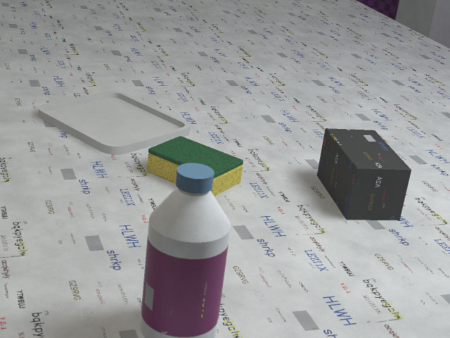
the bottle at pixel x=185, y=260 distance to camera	0.623 metres
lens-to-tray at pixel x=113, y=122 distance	1.105 metres
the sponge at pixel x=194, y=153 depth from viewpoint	0.965 metres
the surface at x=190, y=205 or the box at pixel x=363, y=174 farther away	the box at pixel x=363, y=174
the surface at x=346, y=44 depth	1.671 metres
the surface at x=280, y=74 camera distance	1.412 metres
